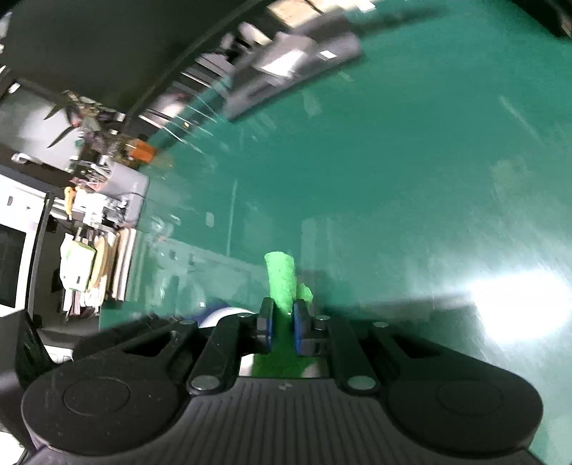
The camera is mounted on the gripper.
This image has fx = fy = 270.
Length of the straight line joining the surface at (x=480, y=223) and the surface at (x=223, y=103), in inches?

~15.3 in

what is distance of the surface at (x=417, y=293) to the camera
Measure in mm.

The depth is 158 mm.

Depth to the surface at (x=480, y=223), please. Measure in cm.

It's roughly 14.2 cm from the lens.

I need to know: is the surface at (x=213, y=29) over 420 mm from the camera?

Nope.

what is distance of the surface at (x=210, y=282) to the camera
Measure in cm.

About 28.1 cm.

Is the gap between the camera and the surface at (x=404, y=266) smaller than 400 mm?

Yep.

